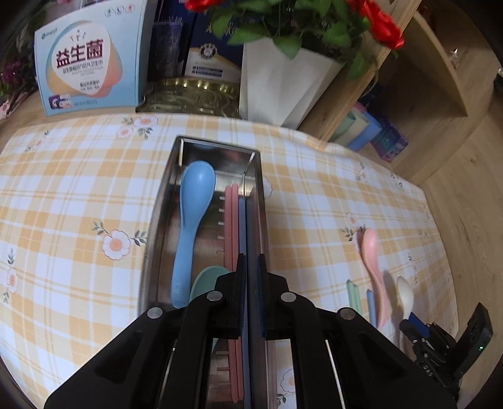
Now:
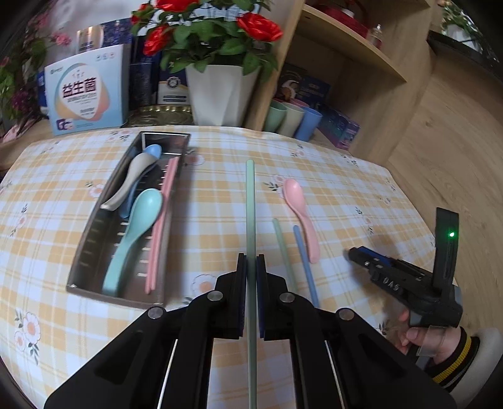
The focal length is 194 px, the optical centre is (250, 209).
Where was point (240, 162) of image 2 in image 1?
[313, 193]
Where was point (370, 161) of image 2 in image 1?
[411, 181]
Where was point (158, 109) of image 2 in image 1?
[185, 84]
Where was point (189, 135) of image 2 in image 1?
[258, 153]
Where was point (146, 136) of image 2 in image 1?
[186, 145]
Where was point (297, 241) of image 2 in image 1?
[369, 309]
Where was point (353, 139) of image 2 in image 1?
[399, 154]
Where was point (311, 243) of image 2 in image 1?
[381, 312]
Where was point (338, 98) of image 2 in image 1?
[388, 102]
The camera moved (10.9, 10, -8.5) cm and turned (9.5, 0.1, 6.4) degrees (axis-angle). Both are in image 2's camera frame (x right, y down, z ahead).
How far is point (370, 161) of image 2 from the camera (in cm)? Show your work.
Match in image 1: (411, 181)
Lens distortion: too large to triangulate
Depth by eye ~ 58.7 cm
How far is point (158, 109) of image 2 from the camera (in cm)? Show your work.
Match in image 1: (185, 84)
Lens distortion: too large to triangulate
Depth by eye ~ 51.9 cm
